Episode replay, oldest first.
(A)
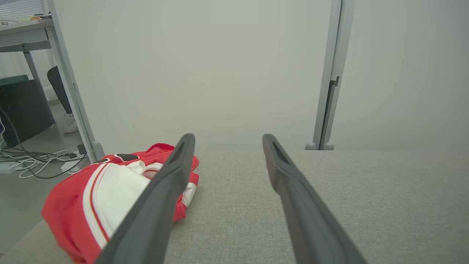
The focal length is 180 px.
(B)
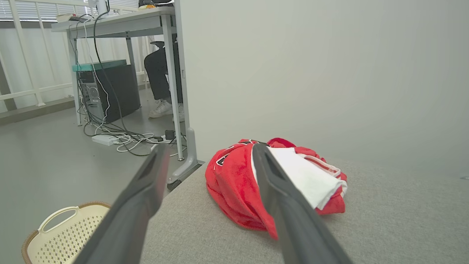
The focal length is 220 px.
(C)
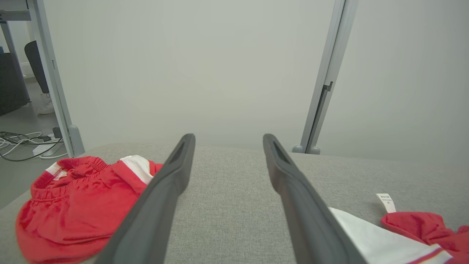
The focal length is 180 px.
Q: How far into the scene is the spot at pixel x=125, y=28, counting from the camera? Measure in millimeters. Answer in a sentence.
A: The range from the camera to the spot at pixel x=125, y=28 is 588 millimetres.
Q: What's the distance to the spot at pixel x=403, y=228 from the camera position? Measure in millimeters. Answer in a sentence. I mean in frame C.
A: The distance between the lens and the spot at pixel x=403, y=228 is 215 millimetres.
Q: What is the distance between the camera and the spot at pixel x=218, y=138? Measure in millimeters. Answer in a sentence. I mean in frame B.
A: The z-distance from the camera to the spot at pixel x=218, y=138 is 965 millimetres.
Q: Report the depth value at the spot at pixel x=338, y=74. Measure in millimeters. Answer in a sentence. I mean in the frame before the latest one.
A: From where the picture was taken, the spot at pixel x=338, y=74 is about 683 millimetres away.
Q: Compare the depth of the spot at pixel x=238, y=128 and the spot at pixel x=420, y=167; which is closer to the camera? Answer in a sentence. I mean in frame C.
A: From the camera's viewpoint, the closer of the spot at pixel x=238, y=128 and the spot at pixel x=420, y=167 is the spot at pixel x=420, y=167.
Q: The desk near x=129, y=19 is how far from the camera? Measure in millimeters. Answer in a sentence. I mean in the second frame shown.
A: Along the camera's viewing axis, the desk near x=129, y=19 is 1081 millimetres out.
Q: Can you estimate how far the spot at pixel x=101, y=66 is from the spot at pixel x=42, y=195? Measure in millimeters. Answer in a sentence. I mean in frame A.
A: The real-world distance between the spot at pixel x=42, y=195 and the spot at pixel x=101, y=66 is approximately 756 millimetres.
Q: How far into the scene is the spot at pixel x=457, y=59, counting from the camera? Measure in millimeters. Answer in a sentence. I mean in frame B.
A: Seen from the camera, the spot at pixel x=457, y=59 lies at a depth of 558 millimetres.
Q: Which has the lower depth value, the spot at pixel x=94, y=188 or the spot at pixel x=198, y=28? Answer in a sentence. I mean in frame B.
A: Between the spot at pixel x=94, y=188 and the spot at pixel x=198, y=28, the one that comes first in depth is the spot at pixel x=198, y=28.
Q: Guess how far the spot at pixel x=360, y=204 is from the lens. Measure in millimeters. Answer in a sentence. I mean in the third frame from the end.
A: Looking through the camera, the spot at pixel x=360, y=204 is about 267 millimetres away.
